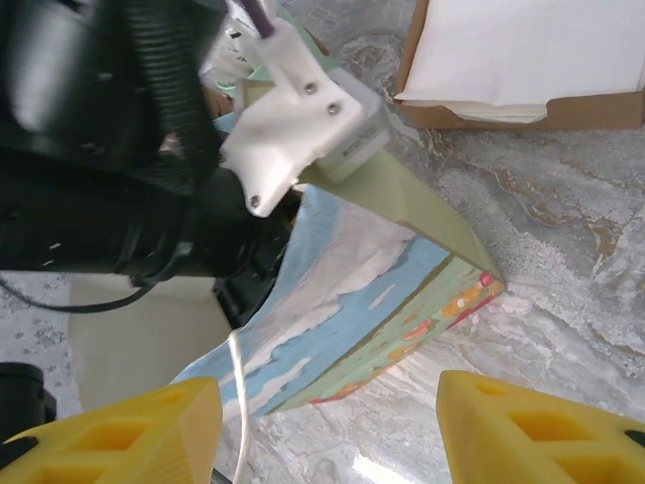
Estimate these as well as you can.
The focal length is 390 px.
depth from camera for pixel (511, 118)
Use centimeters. 34.5 centimeters
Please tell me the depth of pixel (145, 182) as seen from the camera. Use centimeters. 14.2 centimeters
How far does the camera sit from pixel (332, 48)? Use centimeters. 56.4 centimeters
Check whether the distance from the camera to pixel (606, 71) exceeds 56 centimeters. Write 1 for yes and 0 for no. 0
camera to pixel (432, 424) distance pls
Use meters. 0.362 meters
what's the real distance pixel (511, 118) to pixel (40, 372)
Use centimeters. 44.3 centimeters
